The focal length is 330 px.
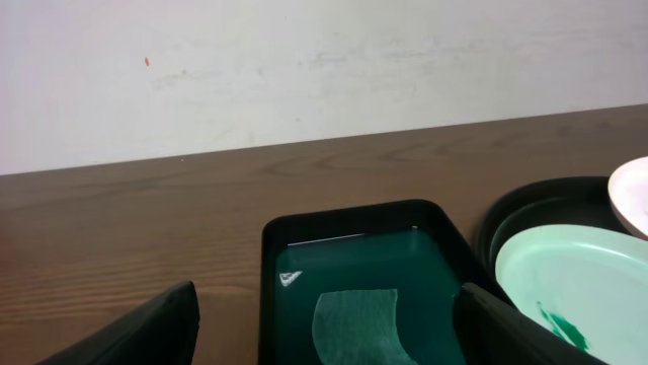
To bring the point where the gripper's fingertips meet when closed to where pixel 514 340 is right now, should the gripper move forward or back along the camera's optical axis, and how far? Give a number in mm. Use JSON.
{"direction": "back", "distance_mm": 29}

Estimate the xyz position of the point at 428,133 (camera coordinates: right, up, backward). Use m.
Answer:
(0.190, 0.092, -0.611)

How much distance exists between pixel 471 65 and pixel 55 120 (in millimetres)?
717

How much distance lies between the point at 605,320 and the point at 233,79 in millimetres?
548

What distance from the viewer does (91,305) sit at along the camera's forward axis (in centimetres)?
31.2

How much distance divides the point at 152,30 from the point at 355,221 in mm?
427

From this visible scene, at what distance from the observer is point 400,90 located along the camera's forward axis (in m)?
0.586

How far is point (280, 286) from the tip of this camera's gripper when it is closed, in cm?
22.8

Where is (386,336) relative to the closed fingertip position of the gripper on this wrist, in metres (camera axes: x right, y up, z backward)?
(0.044, -0.076, -0.140)

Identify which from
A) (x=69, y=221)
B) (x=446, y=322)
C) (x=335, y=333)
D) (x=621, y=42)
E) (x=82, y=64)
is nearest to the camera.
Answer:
(x=335, y=333)

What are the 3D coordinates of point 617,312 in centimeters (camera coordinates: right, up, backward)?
(23.6, -10.5, -26.5)

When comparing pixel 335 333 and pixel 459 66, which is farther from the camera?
pixel 459 66

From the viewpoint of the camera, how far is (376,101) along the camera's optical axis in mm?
590

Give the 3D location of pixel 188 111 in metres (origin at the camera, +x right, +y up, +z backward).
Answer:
(-0.235, 0.123, -0.559)

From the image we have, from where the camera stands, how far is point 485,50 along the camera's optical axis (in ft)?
1.869

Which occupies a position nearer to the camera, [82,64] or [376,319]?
[376,319]

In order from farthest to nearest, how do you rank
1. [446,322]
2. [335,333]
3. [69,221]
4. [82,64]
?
[82,64] > [69,221] > [446,322] > [335,333]

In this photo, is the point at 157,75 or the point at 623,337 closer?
the point at 623,337

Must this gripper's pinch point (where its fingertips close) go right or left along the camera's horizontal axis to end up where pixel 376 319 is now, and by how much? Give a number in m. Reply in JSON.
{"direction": "right", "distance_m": 0.038}

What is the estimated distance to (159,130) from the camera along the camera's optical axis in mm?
569

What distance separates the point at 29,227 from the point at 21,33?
0.945 ft

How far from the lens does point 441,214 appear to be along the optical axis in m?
0.330

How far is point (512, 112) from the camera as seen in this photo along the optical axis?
0.634 meters

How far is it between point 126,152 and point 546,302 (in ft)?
2.108

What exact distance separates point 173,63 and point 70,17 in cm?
14.8

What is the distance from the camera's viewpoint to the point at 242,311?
29.4 centimetres

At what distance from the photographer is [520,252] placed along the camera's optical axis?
0.314 meters
